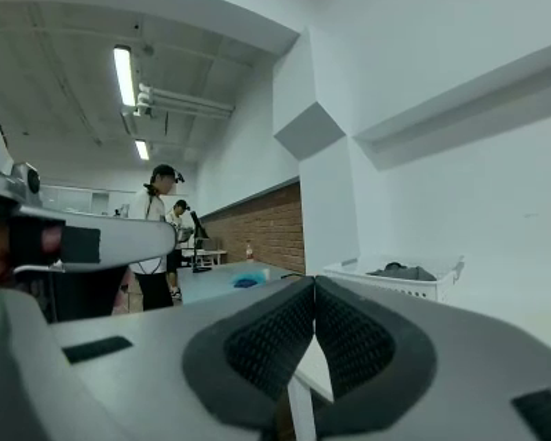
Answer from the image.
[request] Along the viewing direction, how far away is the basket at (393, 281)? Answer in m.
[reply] About 0.388 m.
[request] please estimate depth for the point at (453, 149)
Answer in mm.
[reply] That's 550 mm.
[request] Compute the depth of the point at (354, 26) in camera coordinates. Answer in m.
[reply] I'd estimate 0.698 m.
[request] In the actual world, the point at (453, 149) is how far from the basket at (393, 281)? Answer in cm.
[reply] I get 57.0 cm.
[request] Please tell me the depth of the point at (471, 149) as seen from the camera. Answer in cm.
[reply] The camera is 49.2 cm from the point at (471, 149).
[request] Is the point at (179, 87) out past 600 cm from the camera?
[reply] no
